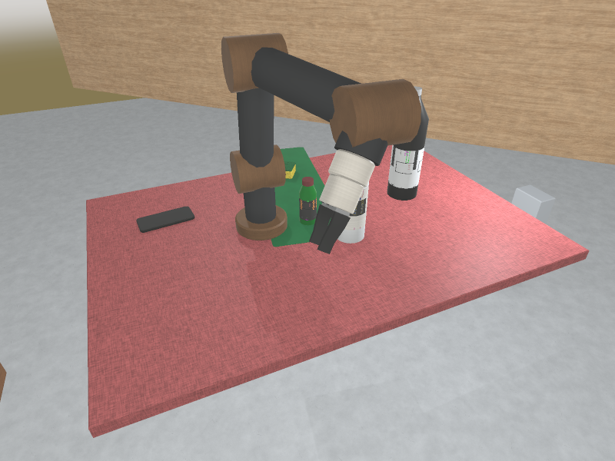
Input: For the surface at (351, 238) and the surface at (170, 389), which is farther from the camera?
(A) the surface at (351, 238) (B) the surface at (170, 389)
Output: A
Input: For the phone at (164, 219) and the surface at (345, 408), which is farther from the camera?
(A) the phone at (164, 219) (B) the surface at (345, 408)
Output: B
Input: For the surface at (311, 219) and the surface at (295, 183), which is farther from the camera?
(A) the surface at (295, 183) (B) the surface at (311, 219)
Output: A
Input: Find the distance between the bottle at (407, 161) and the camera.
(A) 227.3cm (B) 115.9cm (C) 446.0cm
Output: B
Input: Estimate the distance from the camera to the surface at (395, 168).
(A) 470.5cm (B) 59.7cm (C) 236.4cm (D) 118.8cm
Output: D
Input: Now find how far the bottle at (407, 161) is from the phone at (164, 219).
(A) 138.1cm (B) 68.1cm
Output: B
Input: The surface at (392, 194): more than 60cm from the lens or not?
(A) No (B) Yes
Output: B
